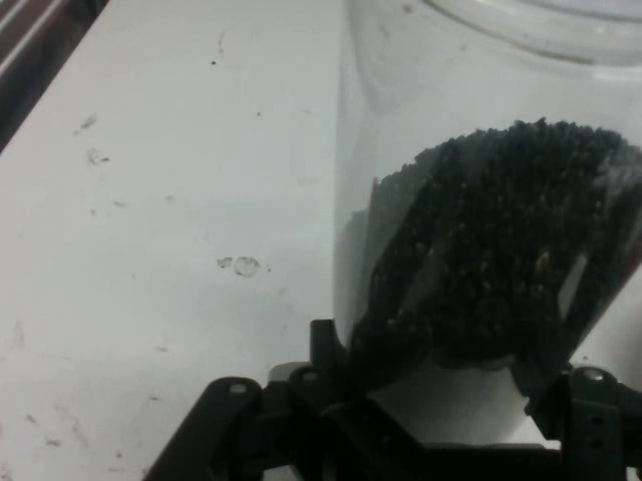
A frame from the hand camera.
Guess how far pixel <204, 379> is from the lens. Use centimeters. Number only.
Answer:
24.5
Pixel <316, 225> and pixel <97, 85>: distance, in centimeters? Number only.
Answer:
19.4
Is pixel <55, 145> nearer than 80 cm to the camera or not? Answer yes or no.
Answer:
yes
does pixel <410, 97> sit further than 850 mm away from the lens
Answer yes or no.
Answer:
no
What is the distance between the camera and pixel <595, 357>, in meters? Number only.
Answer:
0.248
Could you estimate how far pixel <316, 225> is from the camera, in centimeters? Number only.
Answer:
30.4
